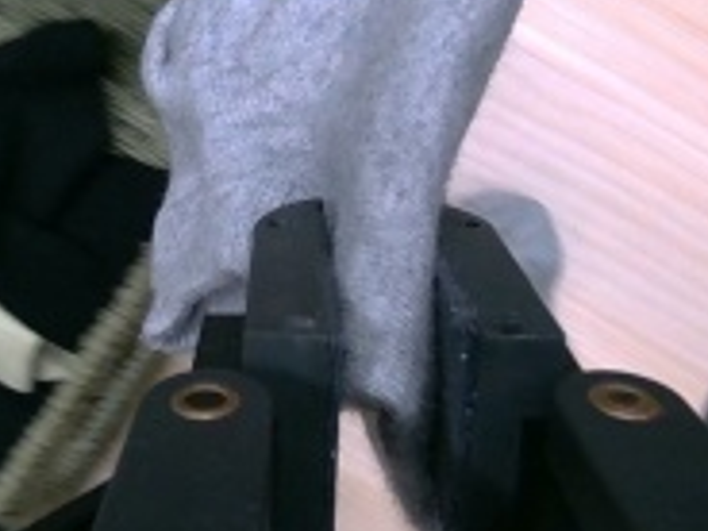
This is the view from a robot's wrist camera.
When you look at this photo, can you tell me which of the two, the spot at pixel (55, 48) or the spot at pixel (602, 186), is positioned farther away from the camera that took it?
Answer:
The spot at pixel (602, 186)
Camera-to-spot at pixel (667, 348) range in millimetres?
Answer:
Approximately 334 mm
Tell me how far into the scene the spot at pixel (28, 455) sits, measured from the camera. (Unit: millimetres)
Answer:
Approximately 190 mm
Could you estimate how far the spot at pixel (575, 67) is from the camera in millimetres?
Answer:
Approximately 346 mm
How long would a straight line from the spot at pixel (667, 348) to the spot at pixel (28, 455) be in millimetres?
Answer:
Approximately 243 mm
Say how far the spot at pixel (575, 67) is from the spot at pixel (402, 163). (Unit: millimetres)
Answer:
Approximately 274 mm
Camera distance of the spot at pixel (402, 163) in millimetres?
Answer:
Approximately 95 mm
